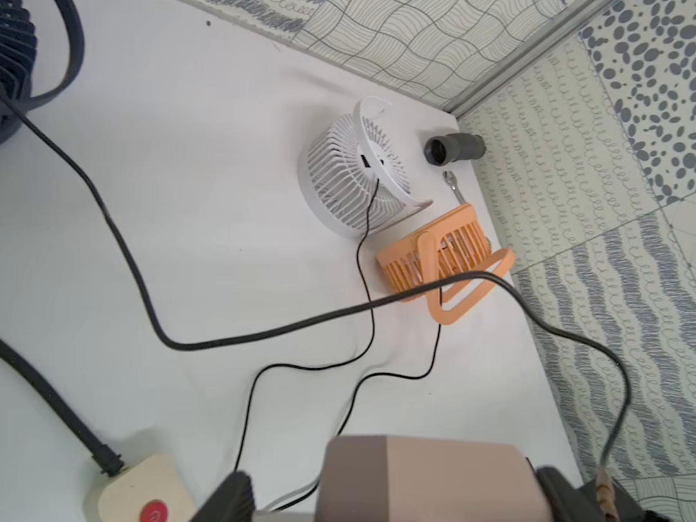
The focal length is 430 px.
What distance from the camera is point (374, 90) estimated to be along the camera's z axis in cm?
68.9

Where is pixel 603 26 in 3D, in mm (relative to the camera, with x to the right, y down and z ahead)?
(434, -372, 678)

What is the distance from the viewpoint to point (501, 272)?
0.450 m

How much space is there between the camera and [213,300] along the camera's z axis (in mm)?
394

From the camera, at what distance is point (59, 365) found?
310 millimetres

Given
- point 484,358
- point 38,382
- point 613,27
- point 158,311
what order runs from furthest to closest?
point 613,27 → point 484,358 → point 158,311 → point 38,382

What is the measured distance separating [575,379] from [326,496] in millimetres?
770

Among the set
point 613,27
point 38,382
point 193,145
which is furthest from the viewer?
point 613,27

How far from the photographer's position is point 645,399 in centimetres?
63.3

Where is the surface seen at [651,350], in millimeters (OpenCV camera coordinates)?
(473, 130, 625)

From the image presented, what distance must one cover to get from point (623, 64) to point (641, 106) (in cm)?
7.6

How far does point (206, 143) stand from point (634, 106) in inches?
25.29

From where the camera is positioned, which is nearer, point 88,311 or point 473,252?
point 88,311

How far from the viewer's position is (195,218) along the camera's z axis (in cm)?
41.3

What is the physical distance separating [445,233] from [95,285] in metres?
0.316

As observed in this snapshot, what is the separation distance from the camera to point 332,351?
0.454 metres

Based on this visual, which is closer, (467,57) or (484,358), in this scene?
(484,358)

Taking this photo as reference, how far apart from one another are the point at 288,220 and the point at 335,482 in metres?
0.418

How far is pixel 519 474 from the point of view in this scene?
0.258ft

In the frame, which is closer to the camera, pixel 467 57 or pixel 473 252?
pixel 473 252

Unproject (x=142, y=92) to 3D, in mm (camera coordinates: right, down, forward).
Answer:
(-189, -149, 424)

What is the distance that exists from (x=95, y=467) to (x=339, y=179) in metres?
0.309

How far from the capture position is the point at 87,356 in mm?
322
